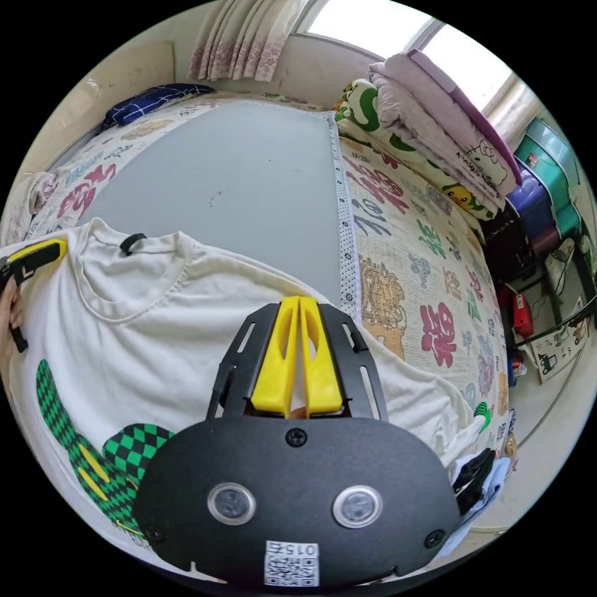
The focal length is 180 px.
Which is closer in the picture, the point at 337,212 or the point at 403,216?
the point at 337,212

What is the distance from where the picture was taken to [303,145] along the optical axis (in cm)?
52.1

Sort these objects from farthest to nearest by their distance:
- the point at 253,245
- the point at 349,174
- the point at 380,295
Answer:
1. the point at 349,174
2. the point at 380,295
3. the point at 253,245

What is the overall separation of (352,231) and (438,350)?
411 millimetres

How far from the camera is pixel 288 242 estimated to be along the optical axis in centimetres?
32.7

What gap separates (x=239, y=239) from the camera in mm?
296

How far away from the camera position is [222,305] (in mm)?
252

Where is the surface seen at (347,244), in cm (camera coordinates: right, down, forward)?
(11.7, -13.7, 38.1)

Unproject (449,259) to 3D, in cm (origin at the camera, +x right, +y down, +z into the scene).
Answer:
(67.5, -19.9, 58.0)

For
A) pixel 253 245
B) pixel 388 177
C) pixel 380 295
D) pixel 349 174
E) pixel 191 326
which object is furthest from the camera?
pixel 388 177

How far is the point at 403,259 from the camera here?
0.454 m

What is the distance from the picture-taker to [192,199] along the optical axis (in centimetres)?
29.9

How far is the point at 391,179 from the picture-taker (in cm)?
67.8

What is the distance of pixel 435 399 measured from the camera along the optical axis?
0.343 m

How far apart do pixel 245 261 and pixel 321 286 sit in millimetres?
142

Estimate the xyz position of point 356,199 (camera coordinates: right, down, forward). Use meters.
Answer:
(0.191, -0.331, 0.480)

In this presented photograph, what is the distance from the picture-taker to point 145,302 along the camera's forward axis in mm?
211

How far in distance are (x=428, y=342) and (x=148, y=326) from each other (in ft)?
1.997

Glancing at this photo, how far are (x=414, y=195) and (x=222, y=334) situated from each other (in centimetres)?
106.2

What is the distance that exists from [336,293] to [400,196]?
67.9cm

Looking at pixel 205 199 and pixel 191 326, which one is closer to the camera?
pixel 191 326

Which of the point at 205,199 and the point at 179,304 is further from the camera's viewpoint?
the point at 205,199

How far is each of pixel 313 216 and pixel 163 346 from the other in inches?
15.21
